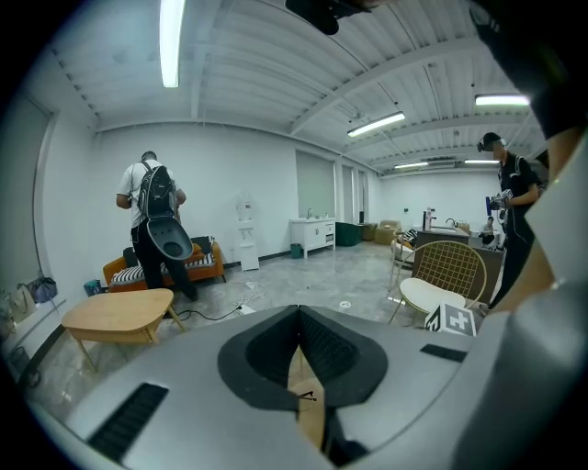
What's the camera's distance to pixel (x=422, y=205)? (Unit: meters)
4.263 m

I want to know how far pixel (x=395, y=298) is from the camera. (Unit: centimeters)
129.9 cm

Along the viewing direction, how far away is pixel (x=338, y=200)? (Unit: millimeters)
4024 mm

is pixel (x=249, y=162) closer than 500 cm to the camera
yes

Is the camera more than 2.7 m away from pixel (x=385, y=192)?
yes

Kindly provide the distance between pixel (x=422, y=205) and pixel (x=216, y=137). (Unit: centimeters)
671.2 cm

